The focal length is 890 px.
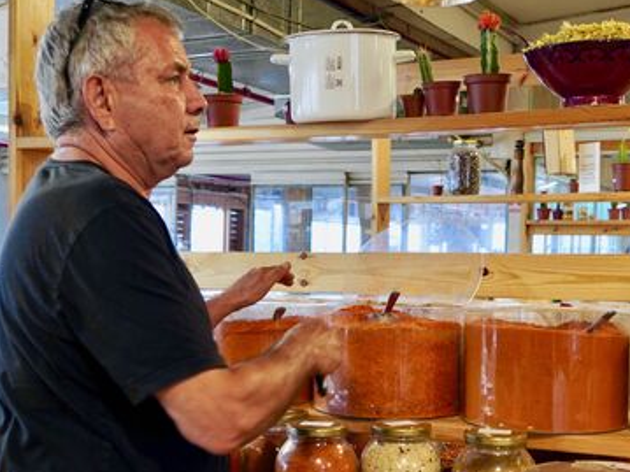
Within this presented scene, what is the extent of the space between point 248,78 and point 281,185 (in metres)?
4.09

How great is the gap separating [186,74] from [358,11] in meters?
3.54

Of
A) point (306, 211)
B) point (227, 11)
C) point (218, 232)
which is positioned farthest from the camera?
point (218, 232)

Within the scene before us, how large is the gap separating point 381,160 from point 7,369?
3277 mm

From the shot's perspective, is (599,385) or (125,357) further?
(599,385)

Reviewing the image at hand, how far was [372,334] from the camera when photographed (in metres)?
1.55

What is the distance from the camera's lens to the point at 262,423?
1.10 m

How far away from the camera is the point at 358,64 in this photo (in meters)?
1.65

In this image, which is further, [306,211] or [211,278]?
[306,211]

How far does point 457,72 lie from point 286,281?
136cm

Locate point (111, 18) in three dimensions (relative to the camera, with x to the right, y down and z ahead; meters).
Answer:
(-0.29, -0.31, 1.26)

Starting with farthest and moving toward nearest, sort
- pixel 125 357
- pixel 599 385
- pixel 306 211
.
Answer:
1. pixel 306 211
2. pixel 599 385
3. pixel 125 357

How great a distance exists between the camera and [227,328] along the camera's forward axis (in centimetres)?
169

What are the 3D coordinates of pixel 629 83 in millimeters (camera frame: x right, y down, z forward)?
(525, -256, 1564)

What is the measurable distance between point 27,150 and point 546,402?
1.22 metres

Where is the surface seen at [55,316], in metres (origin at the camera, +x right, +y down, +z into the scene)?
(-0.33, 0.10, 1.10)

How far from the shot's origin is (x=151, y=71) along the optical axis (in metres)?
1.26

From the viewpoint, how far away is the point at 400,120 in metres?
1.69

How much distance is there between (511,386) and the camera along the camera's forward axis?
150 centimetres

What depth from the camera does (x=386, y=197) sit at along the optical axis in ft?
14.5

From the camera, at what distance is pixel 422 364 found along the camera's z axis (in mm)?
1559

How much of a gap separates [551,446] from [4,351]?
0.87m

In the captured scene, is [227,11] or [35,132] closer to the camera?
[35,132]
